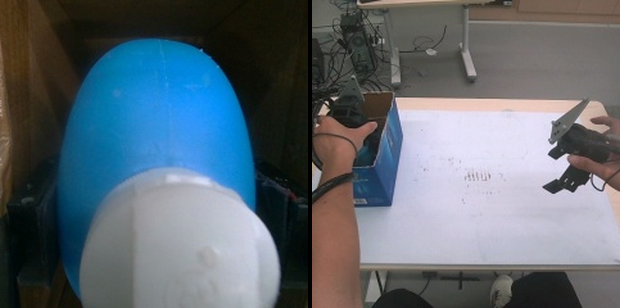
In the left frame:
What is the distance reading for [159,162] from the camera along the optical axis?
0.227 feet

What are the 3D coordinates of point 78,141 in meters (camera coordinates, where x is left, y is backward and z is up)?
(0.021, -0.075, 0.003)

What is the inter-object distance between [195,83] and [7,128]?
0.053 meters

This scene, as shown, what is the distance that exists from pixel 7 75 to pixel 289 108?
9.4 cm

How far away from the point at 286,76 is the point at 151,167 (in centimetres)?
7.1

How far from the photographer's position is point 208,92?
0.080m

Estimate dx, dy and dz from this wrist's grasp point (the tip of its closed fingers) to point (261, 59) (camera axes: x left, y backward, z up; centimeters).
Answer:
(-4.9, -1.6, 4.9)

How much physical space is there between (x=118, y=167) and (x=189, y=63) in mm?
38

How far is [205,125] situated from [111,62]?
3.4 centimetres

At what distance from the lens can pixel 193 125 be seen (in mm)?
75

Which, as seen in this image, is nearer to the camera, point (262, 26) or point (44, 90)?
point (44, 90)

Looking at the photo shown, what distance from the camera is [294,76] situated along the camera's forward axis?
0.103 metres

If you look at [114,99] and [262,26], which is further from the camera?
[262,26]

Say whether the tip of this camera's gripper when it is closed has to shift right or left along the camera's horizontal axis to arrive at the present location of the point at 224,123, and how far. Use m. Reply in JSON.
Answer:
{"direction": "right", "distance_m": 0.021}

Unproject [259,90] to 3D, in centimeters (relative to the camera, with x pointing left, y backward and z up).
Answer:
(-4.3, -11.8, 2.6)

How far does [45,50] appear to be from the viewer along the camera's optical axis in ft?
0.350

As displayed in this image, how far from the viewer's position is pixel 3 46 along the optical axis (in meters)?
0.066

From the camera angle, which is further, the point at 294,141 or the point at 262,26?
the point at 262,26

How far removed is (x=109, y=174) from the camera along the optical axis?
0.069 m

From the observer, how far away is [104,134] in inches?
2.85

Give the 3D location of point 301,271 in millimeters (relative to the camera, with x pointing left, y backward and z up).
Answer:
(-38, -76, -30)

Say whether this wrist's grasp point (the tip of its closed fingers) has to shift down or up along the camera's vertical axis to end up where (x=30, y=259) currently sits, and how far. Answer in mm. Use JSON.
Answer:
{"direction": "down", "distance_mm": 21}

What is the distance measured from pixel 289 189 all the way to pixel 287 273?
22mm

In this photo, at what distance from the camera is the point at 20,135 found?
0.081 meters

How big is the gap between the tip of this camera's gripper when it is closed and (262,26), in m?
0.082
